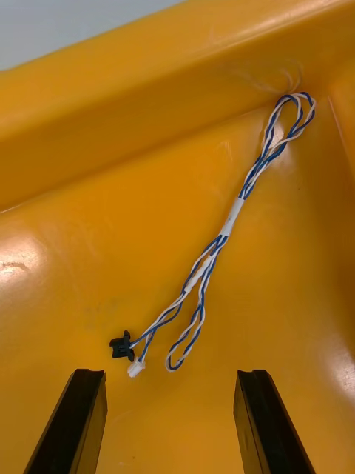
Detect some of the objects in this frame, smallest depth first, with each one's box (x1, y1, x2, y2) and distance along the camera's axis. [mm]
1. yellow plastic bin: [0, 0, 355, 474]; 128 mm
2. blue and white cable: [128, 92, 316, 377]; 141 mm

